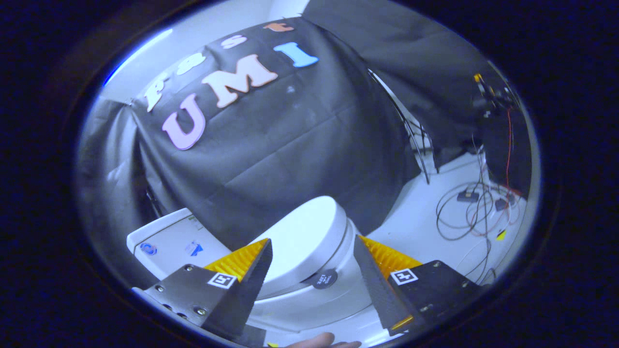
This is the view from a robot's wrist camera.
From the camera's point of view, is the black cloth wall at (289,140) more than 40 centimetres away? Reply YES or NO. YES.
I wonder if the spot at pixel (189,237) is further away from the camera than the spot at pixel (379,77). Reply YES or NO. NO.
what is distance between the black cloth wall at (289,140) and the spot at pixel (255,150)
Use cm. ~18.0 centimetres.
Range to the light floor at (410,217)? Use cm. ~72.3 centimetres.
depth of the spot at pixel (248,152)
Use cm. ~72.4 centimetres.
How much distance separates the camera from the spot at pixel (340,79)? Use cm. ~69.8 centimetres.
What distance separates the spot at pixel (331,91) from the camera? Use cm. ~70.8 centimetres.
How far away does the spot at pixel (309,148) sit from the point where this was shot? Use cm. ~74.3 centimetres.
